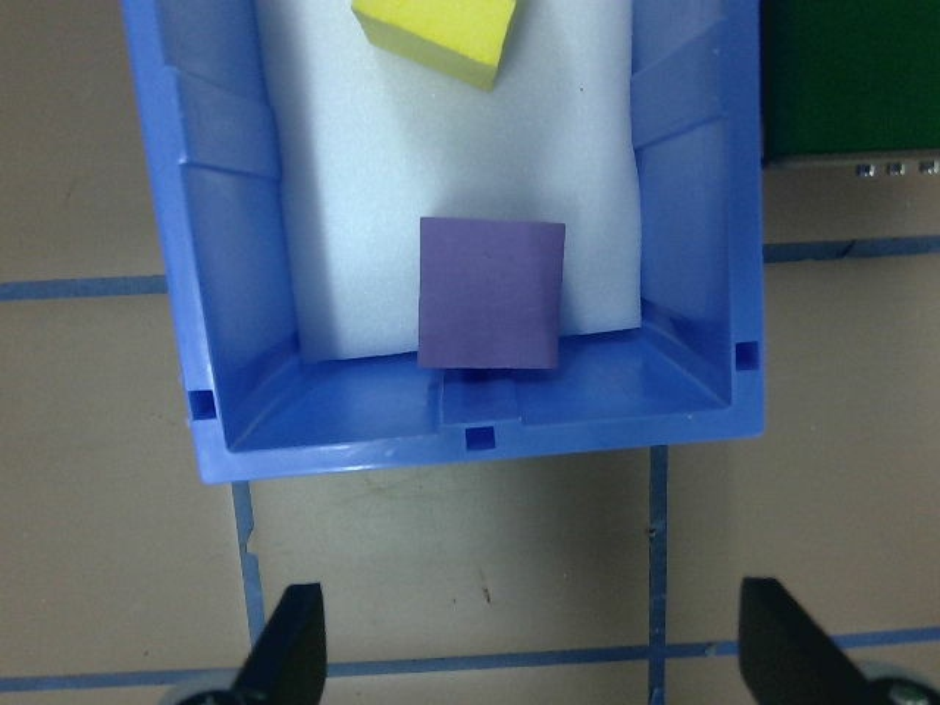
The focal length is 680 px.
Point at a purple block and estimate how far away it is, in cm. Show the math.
Pixel: (491, 293)
Edge pixels: (490, 368), (492, 220)
Size in pixels = √((492 - 490)² + (368 - 220)²) = 148 px
True size ≈ 6.1 cm
Distance = focal length × true size / size in pixels = 680 × 6.1 / 148 = 28.0 cm
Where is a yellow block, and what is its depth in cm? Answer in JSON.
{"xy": [436, 34], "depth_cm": 26.1}
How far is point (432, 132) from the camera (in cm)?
32.4
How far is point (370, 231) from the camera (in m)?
0.331
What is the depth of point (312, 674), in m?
0.130
